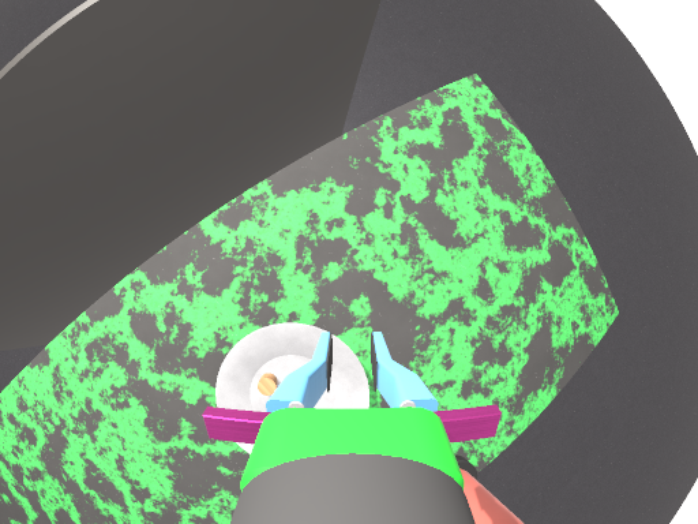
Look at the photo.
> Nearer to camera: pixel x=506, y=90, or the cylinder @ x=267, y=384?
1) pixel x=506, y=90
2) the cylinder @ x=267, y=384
2)
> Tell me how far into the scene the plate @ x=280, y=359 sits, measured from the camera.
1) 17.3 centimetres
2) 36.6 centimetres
2)
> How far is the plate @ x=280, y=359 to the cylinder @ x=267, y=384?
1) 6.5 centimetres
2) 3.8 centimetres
2)
